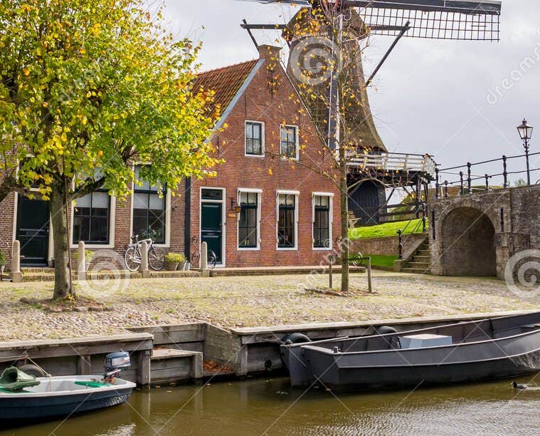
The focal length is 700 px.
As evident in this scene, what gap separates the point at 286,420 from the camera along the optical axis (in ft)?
36.0

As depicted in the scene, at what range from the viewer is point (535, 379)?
15.1m

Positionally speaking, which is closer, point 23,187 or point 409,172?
point 23,187

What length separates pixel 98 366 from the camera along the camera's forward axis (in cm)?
1222

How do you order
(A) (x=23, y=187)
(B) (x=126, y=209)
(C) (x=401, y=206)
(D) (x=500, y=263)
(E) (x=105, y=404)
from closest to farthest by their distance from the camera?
1. (E) (x=105, y=404)
2. (A) (x=23, y=187)
3. (B) (x=126, y=209)
4. (D) (x=500, y=263)
5. (C) (x=401, y=206)

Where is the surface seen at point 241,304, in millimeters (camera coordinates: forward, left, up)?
(16809, 703, -2042)

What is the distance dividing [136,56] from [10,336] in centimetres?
688

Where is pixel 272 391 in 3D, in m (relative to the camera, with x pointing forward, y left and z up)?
(12.94, -0.03, -3.13)

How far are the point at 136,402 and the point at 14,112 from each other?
6.55 metres

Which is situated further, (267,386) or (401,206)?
(401,206)

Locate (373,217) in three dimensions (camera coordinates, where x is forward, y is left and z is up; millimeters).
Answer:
(36850, -5298, 63)

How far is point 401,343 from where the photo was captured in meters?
14.4

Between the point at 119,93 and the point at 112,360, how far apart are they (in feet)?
20.8

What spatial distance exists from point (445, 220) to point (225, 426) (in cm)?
2396

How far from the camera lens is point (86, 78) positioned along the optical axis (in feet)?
47.6

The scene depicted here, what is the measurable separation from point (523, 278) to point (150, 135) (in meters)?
19.3

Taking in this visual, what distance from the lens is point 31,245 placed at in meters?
22.0

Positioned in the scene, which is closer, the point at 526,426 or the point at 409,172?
the point at 526,426

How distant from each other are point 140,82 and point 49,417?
7.94 m

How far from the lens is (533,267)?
29.3 m

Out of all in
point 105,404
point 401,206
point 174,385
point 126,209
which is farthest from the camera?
point 401,206

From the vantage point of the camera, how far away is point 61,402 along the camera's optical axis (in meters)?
10.1

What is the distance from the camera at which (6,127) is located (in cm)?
1428
